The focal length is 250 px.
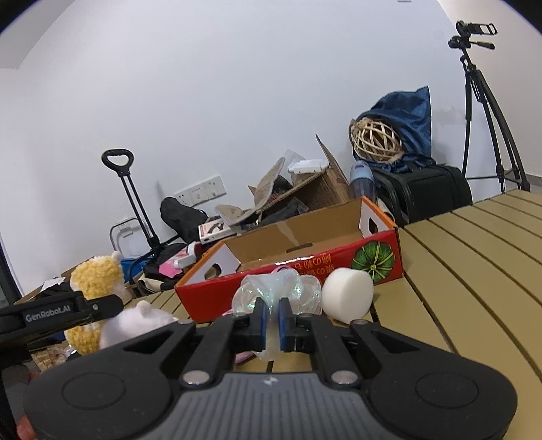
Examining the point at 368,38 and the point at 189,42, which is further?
the point at 189,42

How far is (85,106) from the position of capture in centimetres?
102.9

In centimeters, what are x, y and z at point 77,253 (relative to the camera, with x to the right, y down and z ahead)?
(-133.1, 6.2, 134.7)

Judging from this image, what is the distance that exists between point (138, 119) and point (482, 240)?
55.49 inches

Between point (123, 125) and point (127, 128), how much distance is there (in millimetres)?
43

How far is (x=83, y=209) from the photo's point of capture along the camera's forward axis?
1.240 m

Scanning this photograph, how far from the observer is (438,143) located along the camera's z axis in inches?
35.14

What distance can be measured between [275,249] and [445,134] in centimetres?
99.6

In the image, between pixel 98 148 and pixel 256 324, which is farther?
pixel 98 148

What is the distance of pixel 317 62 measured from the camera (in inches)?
34.03

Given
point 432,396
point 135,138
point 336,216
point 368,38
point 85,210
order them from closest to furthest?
point 432,396, point 336,216, point 368,38, point 135,138, point 85,210

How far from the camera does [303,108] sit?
94.4cm

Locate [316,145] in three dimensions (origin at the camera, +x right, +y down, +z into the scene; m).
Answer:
(0.188, -0.417, 0.990)

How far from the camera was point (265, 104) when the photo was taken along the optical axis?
3.153ft

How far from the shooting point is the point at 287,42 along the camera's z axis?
0.846 meters

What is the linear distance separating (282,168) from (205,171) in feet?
1.521

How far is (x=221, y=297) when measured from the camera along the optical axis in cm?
35.6

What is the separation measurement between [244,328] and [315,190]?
61.1cm

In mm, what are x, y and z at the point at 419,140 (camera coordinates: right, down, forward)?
(512, -361, 711)

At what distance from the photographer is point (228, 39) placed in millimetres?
870

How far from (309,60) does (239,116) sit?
0.406 metres

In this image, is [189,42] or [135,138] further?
[135,138]

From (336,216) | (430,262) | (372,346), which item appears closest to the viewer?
(372,346)
